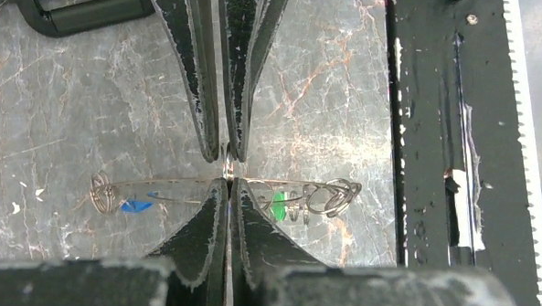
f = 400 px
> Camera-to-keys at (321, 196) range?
Approximately 37.1 cm
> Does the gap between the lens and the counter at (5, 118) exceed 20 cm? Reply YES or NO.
YES
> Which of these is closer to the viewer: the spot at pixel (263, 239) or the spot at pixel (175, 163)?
The spot at pixel (263, 239)
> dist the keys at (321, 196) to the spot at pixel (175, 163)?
Approximately 13.8 cm
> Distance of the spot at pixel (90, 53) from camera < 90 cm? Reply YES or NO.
YES
